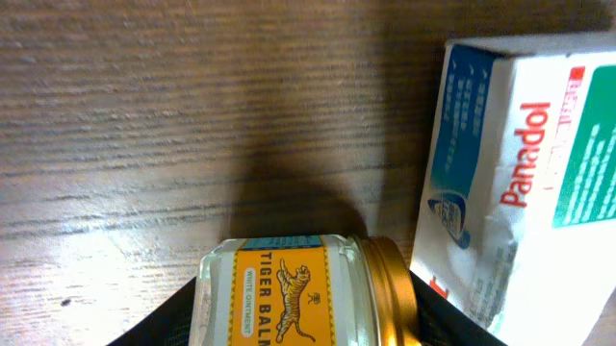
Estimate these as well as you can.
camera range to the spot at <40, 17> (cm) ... 6.6
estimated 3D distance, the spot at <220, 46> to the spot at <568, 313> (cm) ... 11.4
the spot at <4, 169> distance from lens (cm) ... 8.0
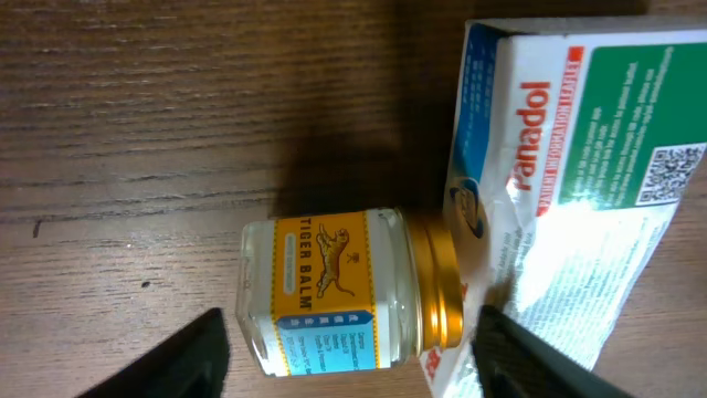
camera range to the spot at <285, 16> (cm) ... 8.3
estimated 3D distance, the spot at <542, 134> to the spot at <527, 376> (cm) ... 4.7
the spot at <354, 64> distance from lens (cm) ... 8.9
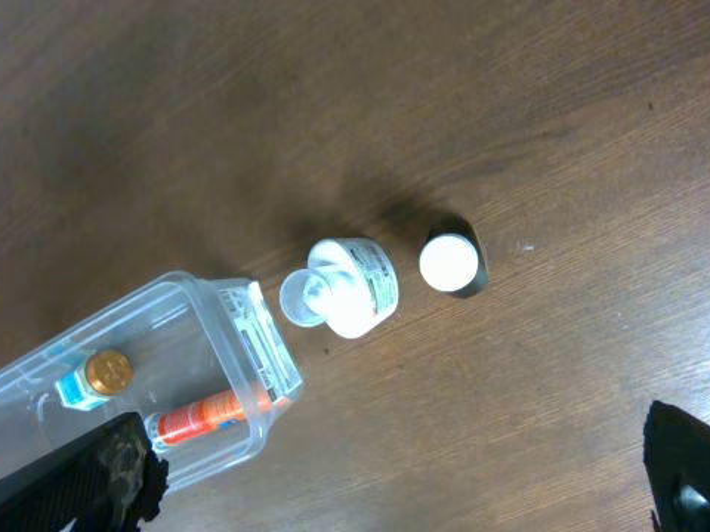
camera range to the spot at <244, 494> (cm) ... 43.1
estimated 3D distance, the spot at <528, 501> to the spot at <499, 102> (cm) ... 29.8
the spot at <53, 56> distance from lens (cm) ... 45.9
